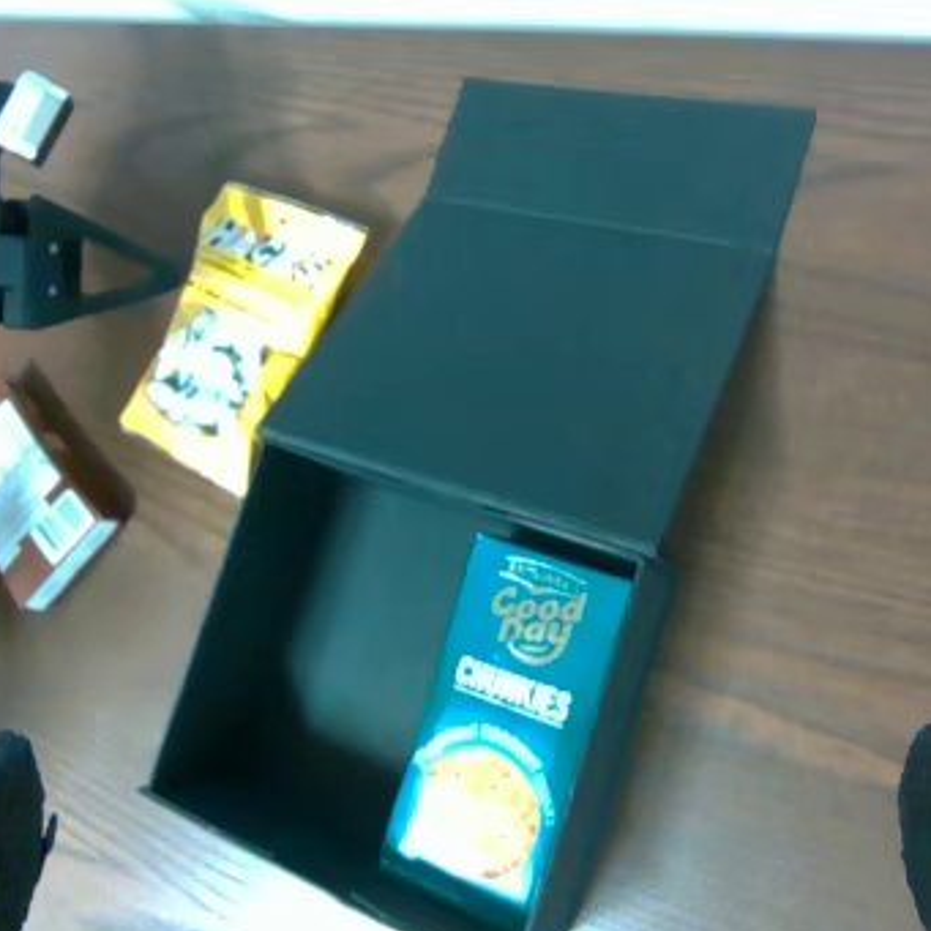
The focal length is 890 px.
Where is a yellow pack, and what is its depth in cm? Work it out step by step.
Pixel: (277, 255)
Edges: (176, 456), (297, 202)
Size in pixels = sqrt((297 - 176)^2 + (456 - 202)^2) = 281 px
Physical size ≈ 16.5 cm
Depth = focal length * physical size / size in pixels = 890 * 16.5 / 281 = 52.3 cm
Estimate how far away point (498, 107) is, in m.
0.51
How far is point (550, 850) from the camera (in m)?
0.35
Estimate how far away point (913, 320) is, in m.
0.41
